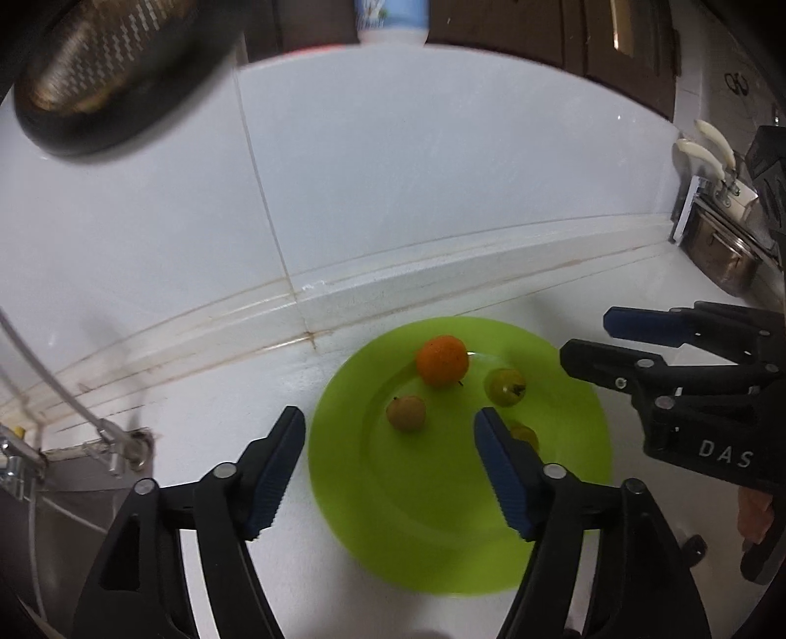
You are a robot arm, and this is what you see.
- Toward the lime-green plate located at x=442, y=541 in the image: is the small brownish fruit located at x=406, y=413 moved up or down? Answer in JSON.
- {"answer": "down"}
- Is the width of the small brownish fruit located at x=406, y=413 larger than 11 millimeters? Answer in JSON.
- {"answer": true}
